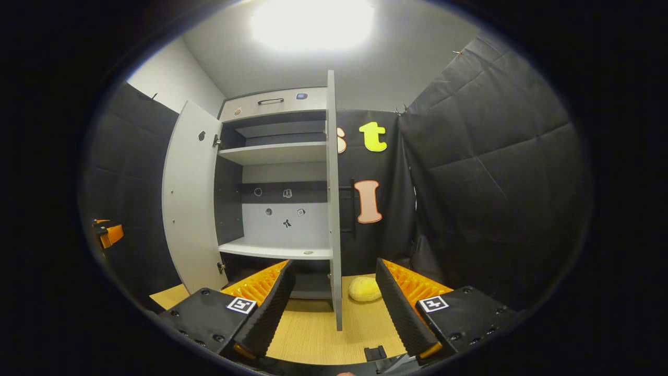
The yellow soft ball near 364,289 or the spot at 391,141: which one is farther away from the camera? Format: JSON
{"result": "spot at 391,141"}
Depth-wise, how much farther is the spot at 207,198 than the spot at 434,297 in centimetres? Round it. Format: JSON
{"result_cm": 45}
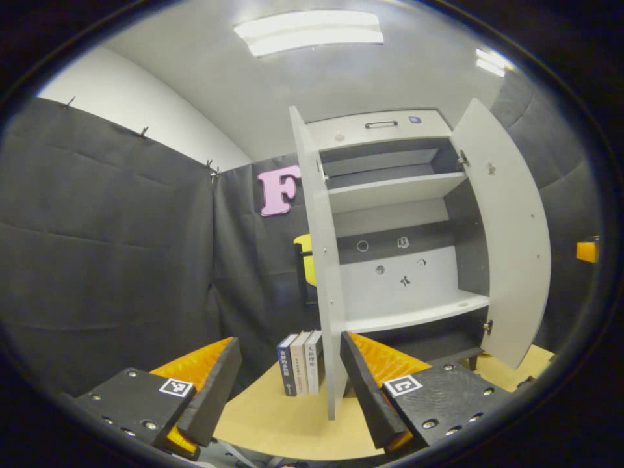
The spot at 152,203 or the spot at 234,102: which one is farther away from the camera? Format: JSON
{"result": "spot at 234,102"}
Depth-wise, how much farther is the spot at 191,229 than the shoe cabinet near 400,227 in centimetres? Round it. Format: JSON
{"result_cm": 32}
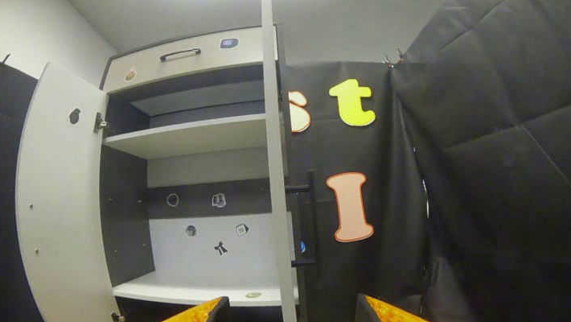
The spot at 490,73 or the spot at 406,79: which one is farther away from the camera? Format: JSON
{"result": "spot at 406,79"}
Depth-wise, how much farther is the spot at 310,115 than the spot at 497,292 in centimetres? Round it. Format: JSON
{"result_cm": 70}
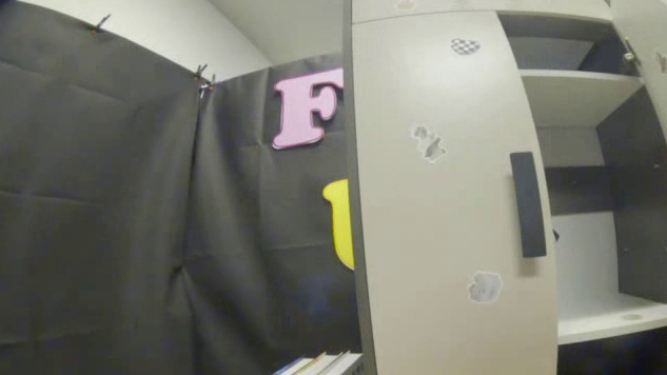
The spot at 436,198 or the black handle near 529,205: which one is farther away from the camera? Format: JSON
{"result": "spot at 436,198"}
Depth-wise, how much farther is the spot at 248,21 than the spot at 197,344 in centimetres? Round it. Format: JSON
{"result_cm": 111}
